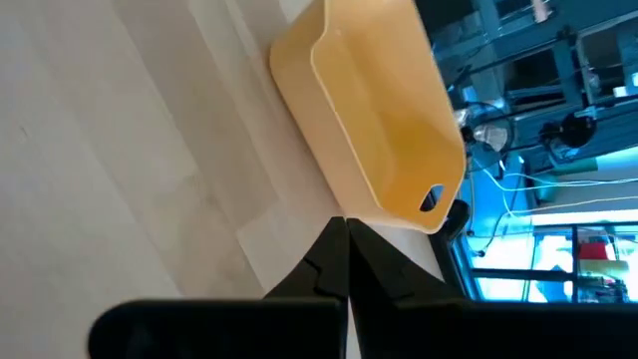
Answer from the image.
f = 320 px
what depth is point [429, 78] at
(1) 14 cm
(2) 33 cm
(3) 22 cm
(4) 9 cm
2
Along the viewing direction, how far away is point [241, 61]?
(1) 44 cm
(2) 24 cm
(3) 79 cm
2
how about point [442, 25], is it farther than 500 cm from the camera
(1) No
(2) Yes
1
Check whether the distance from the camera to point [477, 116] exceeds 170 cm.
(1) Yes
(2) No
1
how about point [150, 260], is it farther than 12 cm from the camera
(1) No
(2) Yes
2
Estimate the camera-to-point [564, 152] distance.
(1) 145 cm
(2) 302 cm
2
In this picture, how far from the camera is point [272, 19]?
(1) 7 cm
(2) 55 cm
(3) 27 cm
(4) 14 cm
3
